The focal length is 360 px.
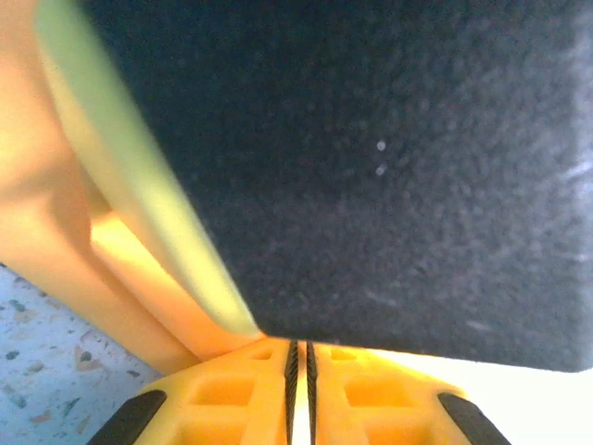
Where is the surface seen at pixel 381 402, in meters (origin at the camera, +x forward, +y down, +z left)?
(0.069, 0.035, -0.016)

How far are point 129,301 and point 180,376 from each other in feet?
0.061

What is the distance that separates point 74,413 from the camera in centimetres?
7.1

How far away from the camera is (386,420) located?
0.186 ft

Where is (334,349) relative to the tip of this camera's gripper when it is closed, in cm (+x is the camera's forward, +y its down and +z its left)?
(-1.2, -0.5, -0.7)

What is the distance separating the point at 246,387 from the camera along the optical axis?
0.070 metres

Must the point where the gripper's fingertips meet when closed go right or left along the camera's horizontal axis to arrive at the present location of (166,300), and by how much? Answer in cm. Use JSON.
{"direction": "left", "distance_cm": 2.8}

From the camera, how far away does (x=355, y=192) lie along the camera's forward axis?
1.14 inches

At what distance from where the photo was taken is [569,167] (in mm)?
25

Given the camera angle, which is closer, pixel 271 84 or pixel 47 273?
pixel 271 84

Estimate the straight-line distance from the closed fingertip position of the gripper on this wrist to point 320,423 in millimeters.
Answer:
35

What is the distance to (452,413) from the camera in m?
0.057

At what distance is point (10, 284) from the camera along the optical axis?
0.214 ft

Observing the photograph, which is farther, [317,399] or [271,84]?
[317,399]

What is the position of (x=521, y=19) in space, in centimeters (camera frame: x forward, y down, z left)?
(2.2, -1.2, -1.4)

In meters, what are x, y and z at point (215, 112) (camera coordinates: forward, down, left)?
(0.028, -0.008, 0.006)

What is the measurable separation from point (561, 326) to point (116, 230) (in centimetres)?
6.5

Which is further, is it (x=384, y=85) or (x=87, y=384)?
(x=87, y=384)

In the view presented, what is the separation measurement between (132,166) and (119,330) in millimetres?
54

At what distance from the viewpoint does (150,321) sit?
76 mm

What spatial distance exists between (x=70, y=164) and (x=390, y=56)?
0.215ft

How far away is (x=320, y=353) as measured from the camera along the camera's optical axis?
0.255ft

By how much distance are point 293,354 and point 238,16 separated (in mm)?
69
